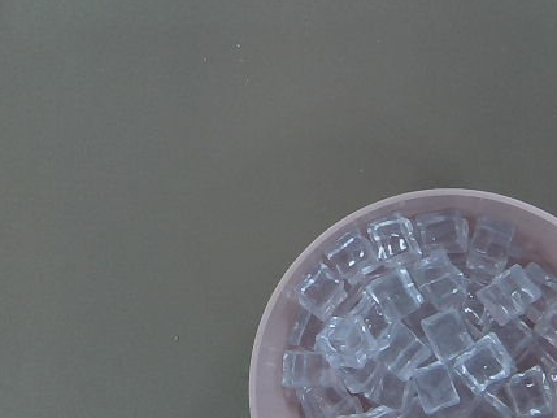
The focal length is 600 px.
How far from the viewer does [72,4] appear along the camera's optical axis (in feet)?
1.44

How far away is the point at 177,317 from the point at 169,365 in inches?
1.28

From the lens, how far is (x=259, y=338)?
0.30 m

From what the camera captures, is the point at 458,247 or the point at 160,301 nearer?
the point at 458,247

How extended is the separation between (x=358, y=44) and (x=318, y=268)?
0.543 feet

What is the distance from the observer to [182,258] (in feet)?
1.36

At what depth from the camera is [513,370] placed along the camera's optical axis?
1.054 ft

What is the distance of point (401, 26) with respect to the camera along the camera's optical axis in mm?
397

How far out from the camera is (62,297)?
0.43m

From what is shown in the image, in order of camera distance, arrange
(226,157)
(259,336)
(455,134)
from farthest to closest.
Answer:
(226,157), (455,134), (259,336)

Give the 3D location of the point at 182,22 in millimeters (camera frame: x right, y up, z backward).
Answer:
(-66, 129, -425)

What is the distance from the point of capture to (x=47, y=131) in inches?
17.23

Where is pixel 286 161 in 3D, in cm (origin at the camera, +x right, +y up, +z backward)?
(0.5, 3.2, -40.6)

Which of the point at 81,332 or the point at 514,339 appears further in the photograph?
the point at 81,332

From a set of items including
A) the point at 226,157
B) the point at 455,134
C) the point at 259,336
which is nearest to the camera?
the point at 259,336

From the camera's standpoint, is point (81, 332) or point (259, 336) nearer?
point (259, 336)

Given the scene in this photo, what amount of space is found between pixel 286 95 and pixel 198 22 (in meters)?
0.08

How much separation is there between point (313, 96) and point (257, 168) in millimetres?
61

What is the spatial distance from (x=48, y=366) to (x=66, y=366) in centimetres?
1.3

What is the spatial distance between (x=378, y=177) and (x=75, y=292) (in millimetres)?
221

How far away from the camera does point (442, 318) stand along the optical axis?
0.32 metres

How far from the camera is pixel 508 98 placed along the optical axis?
1.252 ft

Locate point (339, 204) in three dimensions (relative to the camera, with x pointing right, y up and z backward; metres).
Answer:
(0.040, 0.003, -0.398)
